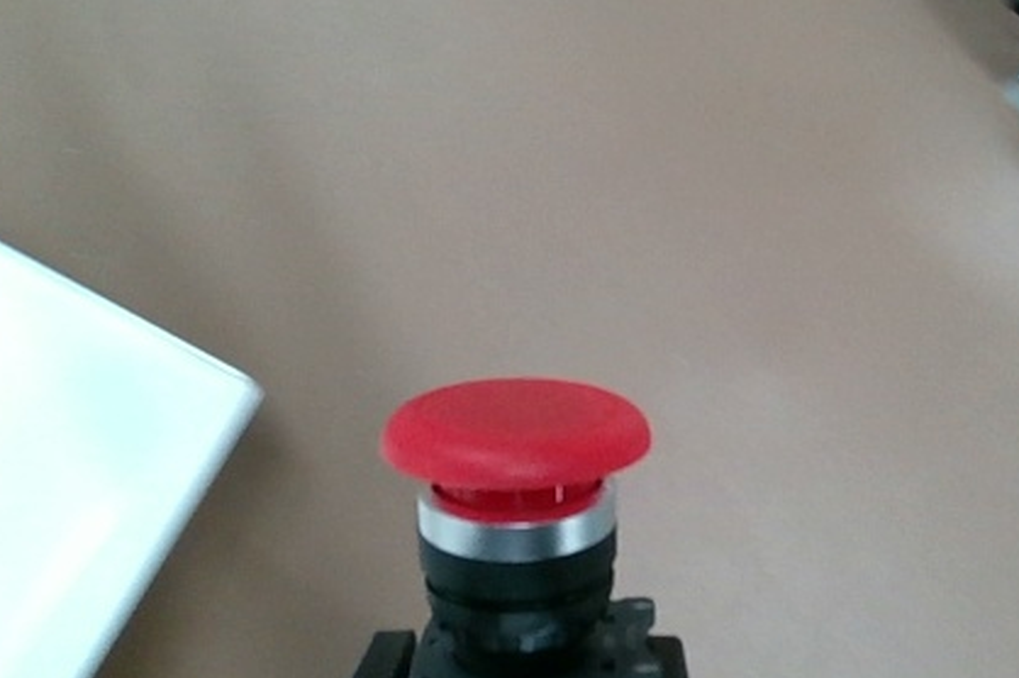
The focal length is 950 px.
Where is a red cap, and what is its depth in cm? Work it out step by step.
Pixel: (515, 449)
Edges: (383, 449), (647, 449)
Span in the image = 647 - 383 = 264 px
Actual span ≈ 4.2 cm
Depth = focal length * actual span / span in the image = 950 * 4.2 / 264 = 15.1 cm
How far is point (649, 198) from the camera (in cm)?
51.2
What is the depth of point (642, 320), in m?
0.498
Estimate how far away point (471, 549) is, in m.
0.141
